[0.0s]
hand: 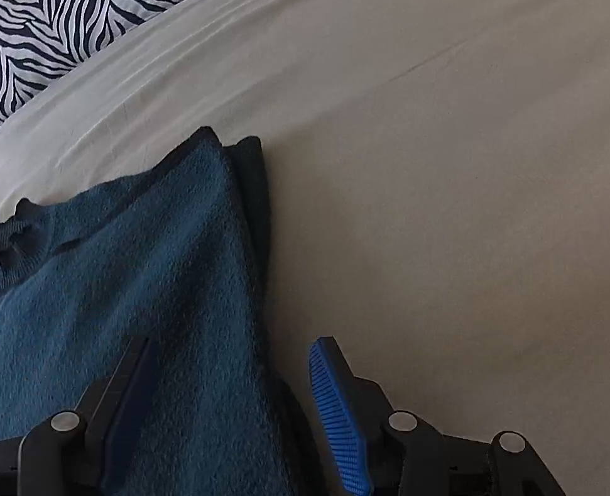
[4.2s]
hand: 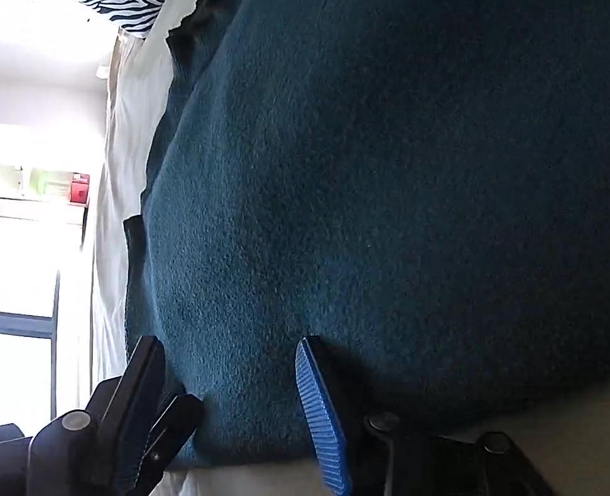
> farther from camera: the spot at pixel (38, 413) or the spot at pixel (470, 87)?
the spot at pixel (38, 413)
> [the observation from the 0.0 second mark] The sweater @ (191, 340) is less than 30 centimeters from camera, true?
yes
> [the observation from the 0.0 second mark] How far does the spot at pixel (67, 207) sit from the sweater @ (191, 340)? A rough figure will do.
18 centimeters
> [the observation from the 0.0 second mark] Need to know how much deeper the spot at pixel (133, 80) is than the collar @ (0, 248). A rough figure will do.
8 centimeters
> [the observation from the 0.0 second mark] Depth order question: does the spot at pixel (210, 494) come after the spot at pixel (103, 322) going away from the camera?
no
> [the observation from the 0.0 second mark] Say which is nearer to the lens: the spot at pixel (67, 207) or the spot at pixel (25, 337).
the spot at pixel (25, 337)
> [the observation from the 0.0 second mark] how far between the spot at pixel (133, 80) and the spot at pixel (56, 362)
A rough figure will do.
30 centimeters
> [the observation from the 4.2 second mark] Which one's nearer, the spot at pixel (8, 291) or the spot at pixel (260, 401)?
the spot at pixel (260, 401)
